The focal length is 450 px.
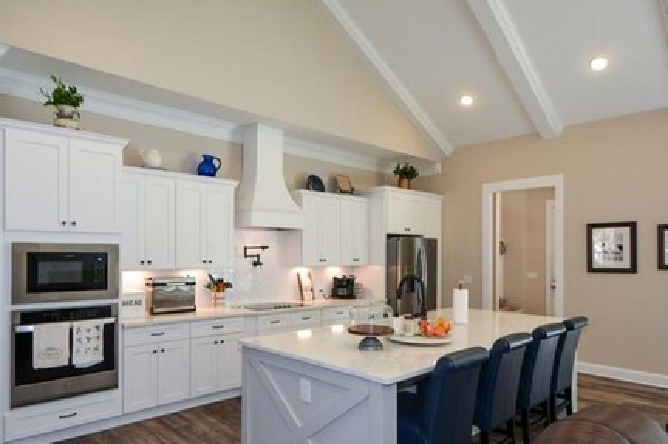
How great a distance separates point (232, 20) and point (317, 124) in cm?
144

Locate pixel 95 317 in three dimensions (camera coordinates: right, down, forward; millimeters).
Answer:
(-1919, 773, 3508)

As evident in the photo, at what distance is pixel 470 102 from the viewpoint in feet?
19.7

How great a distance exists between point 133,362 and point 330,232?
294 centimetres

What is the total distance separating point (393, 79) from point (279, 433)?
472 cm

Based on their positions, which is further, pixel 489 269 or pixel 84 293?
pixel 489 269

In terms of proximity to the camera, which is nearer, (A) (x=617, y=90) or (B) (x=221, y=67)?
(B) (x=221, y=67)

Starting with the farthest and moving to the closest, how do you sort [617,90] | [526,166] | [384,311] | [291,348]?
[526,166] > [617,90] > [384,311] > [291,348]

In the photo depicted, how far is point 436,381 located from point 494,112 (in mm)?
4755

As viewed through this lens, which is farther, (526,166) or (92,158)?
(526,166)

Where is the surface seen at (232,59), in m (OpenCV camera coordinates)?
(-1.00, -1.58, 4.47)

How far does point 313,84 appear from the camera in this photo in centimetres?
529

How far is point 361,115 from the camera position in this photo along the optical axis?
232 inches

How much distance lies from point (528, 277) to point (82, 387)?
723 centimetres

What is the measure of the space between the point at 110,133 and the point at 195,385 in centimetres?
255

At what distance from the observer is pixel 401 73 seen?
5920mm

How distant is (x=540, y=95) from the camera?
5.51 meters

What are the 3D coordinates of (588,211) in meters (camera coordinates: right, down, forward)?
(3.13, -0.12, 5.71)

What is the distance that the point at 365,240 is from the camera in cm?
641

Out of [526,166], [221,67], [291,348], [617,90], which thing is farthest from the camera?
[526,166]

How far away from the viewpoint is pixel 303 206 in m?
5.64

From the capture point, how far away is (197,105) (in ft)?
14.6

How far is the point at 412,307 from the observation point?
6.35 m
